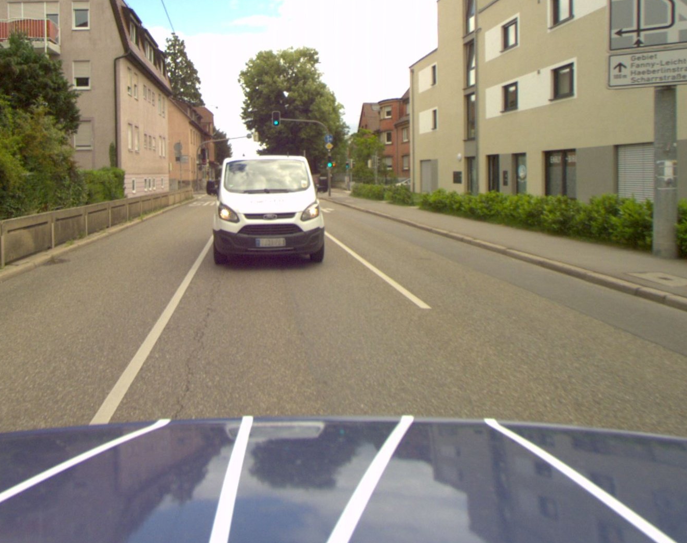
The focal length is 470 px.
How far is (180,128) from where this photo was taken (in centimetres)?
4314

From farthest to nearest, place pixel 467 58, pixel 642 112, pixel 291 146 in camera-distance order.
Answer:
1. pixel 291 146
2. pixel 467 58
3. pixel 642 112

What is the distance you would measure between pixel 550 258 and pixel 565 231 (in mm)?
2254

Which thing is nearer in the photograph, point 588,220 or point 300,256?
point 300,256

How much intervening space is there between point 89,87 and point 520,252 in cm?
2213

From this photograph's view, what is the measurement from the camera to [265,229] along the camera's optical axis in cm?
751

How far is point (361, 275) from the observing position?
8509mm

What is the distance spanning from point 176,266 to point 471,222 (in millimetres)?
10676

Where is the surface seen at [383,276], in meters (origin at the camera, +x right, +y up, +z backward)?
(0.58, -0.05, -8.52)

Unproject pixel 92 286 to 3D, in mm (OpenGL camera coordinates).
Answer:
(-4053, -300, -7132)

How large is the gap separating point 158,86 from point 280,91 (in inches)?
1049

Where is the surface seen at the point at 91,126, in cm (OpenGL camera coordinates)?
(-1178, 656, -1951)

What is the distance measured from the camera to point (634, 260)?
372 inches

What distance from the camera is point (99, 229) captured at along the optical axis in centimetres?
1236

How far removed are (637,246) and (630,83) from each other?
300 cm

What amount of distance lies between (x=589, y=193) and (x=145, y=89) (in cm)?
2153

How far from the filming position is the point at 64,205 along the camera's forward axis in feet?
45.7

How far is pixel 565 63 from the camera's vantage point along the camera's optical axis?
18766 millimetres

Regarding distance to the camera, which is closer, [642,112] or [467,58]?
[642,112]

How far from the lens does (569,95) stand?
19.5 meters

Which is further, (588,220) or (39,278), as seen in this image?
(588,220)

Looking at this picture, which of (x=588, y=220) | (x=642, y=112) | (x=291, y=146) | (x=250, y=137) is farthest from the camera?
(x=291, y=146)

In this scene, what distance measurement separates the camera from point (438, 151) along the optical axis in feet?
102
